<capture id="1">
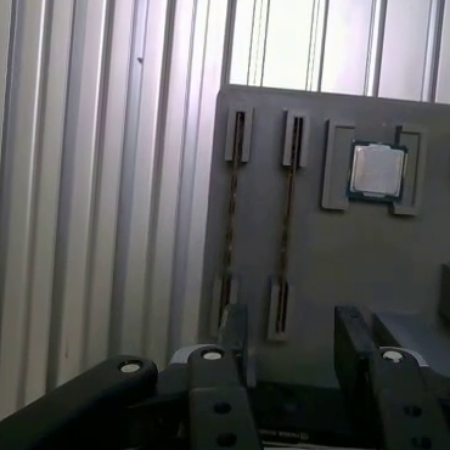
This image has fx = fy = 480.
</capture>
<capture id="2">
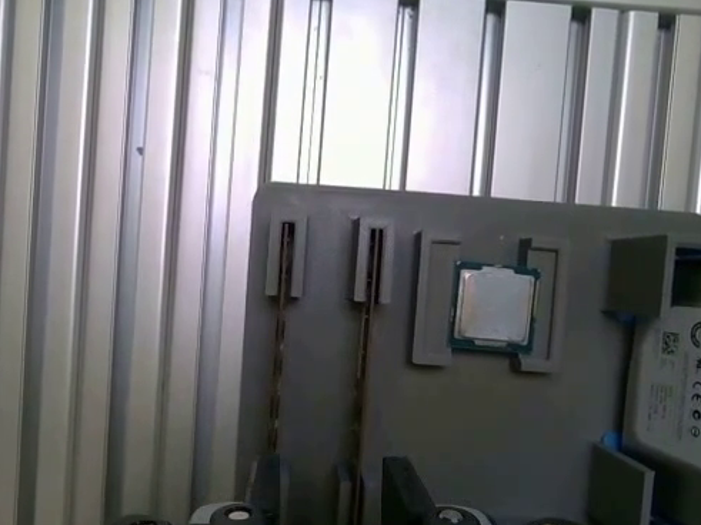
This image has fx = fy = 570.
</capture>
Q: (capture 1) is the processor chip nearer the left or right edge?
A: right
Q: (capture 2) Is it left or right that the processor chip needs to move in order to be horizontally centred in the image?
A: left
